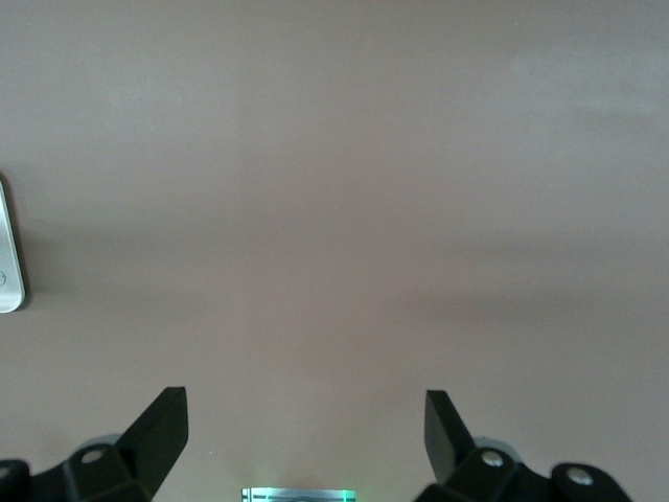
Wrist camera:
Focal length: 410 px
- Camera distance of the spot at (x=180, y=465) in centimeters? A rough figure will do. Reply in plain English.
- Measured from the camera, the spot at (x=180, y=465) is 68 centimetres away.
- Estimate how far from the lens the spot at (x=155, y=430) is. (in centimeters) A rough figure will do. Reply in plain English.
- The spot at (x=155, y=430) lies at roughly 12 centimetres from the camera.
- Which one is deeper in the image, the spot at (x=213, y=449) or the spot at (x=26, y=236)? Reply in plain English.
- Of the spot at (x=26, y=236) and the spot at (x=213, y=449), the one sitting further away is the spot at (x=213, y=449).
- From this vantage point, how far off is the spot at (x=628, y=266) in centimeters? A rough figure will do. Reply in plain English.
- From the viewpoint of this photo, the spot at (x=628, y=266) is 59 centimetres away.
